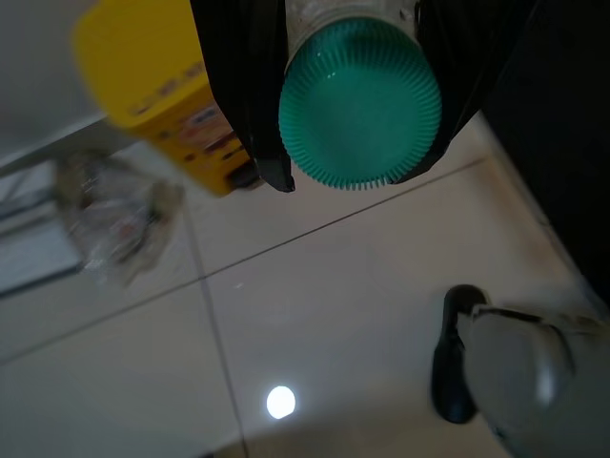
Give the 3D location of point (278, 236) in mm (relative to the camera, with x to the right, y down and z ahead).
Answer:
(-49, 0, 639)

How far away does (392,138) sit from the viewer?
0.069m

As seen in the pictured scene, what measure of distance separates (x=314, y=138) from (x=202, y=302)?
1.951 feet

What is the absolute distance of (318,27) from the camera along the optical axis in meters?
0.065

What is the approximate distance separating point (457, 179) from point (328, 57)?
59.6cm

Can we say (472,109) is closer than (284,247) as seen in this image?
Yes

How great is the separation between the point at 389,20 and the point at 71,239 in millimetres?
670

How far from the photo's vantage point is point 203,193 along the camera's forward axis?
67.4 centimetres

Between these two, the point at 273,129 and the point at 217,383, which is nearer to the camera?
the point at 273,129

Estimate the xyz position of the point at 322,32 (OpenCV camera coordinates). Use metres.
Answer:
(0.002, -0.034, 0.063)

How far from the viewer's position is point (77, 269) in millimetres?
642

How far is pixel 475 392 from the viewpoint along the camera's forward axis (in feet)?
1.020

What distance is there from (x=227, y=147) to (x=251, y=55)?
1.612 ft

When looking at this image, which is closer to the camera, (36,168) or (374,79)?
(374,79)

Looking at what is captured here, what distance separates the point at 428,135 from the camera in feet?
0.228

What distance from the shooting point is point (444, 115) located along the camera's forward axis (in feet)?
0.257

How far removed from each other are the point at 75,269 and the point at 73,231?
85 millimetres

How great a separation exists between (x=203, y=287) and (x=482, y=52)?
2.003 feet

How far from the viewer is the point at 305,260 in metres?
0.620

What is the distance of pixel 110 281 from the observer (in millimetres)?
636

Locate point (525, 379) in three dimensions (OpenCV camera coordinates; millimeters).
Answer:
(136, 90, 237)
